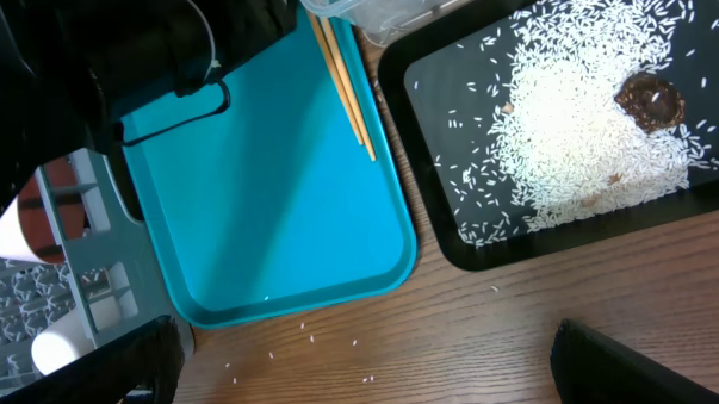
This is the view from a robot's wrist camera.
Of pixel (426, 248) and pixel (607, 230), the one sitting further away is pixel (426, 248).
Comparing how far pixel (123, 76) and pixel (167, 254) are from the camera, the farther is pixel (167, 254).
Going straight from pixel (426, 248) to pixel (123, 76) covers 25cm.
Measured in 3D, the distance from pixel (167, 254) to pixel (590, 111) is 45cm.
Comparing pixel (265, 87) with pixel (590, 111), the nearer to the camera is pixel (590, 111).
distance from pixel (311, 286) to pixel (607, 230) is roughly 26cm
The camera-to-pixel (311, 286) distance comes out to 39cm.
